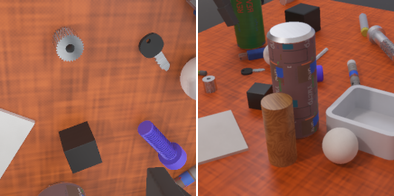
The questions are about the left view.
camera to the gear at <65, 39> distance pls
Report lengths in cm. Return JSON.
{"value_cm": 17.7}
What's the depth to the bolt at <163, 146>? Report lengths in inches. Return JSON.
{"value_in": 10.2}
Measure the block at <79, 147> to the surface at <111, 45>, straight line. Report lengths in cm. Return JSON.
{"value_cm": 8.5}
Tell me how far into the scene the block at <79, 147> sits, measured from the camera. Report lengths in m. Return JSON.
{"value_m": 0.221}
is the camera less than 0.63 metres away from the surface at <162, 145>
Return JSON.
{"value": true}
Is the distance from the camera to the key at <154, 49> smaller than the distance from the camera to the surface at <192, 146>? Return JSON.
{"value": true}
